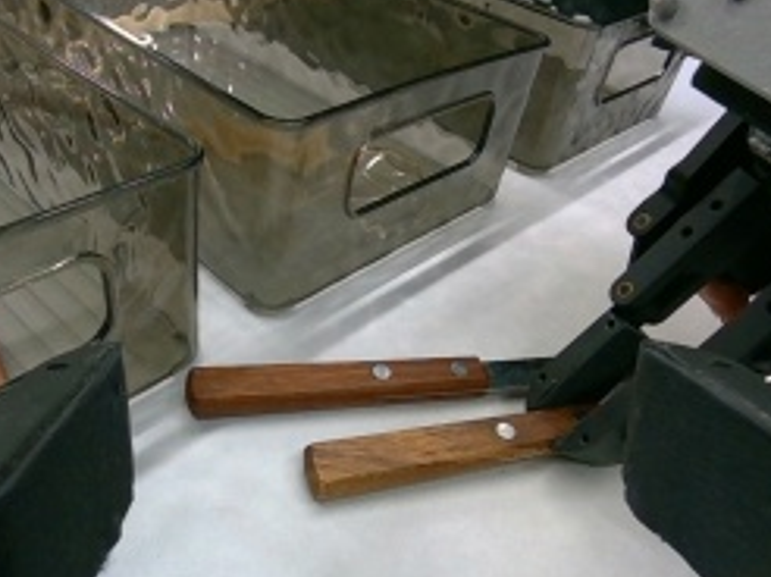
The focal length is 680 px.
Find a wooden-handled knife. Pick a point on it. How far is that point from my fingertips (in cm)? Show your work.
Where the fingertips would meet: pixel (383, 378), depth ≈ 11.4 cm
Wooden-handled knife: pixel (274, 387), depth ≈ 21.1 cm
Ahead = object depth - fingertip depth = 21.1 - 11.4 = 9.7 cm
Right of the fingertips ≈ -2.6 cm
Down from the fingertips ≈ 0.9 cm
Straight-line distance = √(ahead² + right² + down²) = √(9.7² + (-2.6)² + 0.9²) = 10.1 cm
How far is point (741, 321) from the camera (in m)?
0.179
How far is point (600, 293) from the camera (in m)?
0.285
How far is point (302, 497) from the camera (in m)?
0.196
